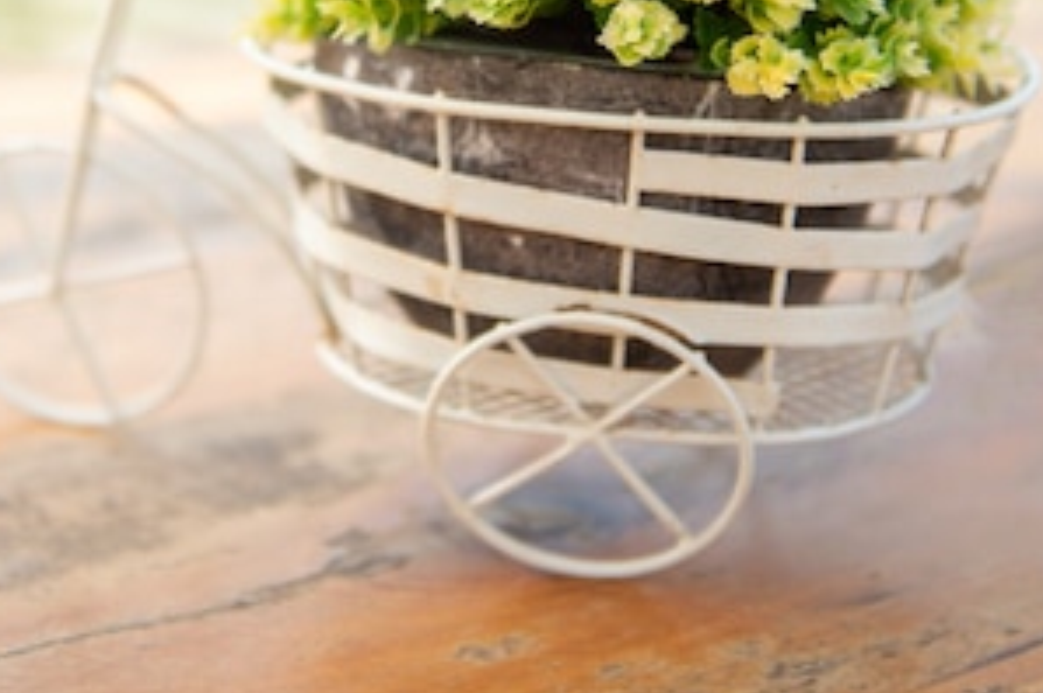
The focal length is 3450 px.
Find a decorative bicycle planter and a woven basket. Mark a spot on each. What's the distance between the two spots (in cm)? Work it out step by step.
Decorative bicycle planter: pixel (460, 323), depth ~ 70.8 cm
Woven basket: pixel (631, 222), depth ~ 68.3 cm
Gap in the image plane ~ 4.0 cm
Depth gap = 70.8 - 68.3 = 2.5 cm
Distance = sqrt(gap in the image plane**2 + depth gap**2) = sqrt(4.0**2 + 2.5**2) = 4.7 cm
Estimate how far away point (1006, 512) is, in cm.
75.4
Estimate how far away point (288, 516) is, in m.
0.76
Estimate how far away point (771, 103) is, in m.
0.69
